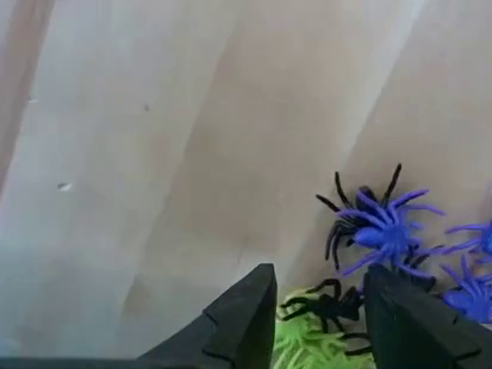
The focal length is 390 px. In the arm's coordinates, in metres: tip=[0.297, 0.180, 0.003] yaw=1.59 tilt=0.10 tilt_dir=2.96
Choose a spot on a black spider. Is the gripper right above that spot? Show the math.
Black spider: pixel (324, 304)
Going straight down, the gripper lands at: (319, 267)
Error right in the image ≈ 0.002 m
Error up in the image ≈ -0.012 m
Image right, in the arm's axes = (cos(yaw), sin(yaw)) = (cos(1.59), sin(1.59)) = (-0.019, 1.000)
Image up, in the arm's axes = (-sin(yaw), cos(yaw)) = (-1.000, -0.019)
Move = error right * image right + error up * image up = 0.002 * (-0.019, 1.000) + (-0.012) * (-1.000, -0.019) = (0.012, 0.002) m
Target = tip + move = (0.297, 0.180) + (0.012, 0.002) = (0.309, 0.182) m
Distance to move = sqrt(0.012^2 + 0.002^2) = 0.012 m
Lined up (within 0.02 m)? 0.012 < 0.02, so yes
